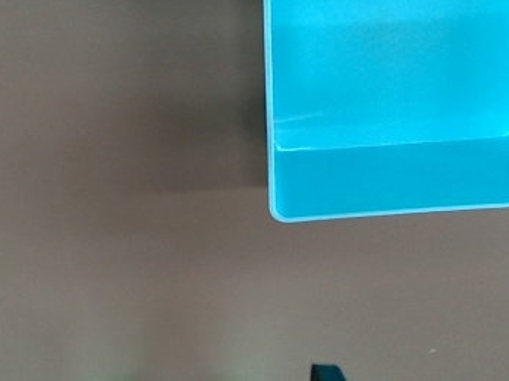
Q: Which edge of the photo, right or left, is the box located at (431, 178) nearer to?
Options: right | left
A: right
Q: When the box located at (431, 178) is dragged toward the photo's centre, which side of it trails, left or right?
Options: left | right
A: right
